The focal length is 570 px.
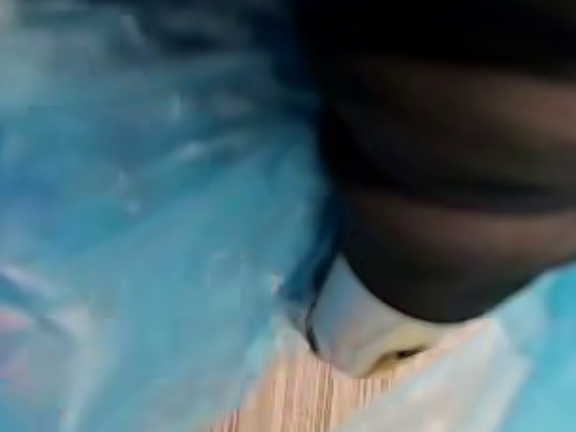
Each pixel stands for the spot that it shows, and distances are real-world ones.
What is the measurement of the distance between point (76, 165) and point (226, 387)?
41mm

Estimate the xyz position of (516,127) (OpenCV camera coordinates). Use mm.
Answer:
(20, -7, 53)

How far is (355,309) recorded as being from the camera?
7.8cm

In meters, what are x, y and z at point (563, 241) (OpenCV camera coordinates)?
(0.030, 0.003, 0.065)

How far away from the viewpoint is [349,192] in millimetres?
66

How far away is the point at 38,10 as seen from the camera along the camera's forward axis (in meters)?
0.070

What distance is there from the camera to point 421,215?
62 mm

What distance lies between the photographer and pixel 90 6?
70 mm

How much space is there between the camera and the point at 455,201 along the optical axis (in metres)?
0.061

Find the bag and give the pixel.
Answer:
(50, 307)

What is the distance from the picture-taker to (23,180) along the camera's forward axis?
7.0cm

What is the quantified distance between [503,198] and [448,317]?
2.3cm

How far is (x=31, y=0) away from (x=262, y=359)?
57mm

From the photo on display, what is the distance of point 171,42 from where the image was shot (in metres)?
0.070
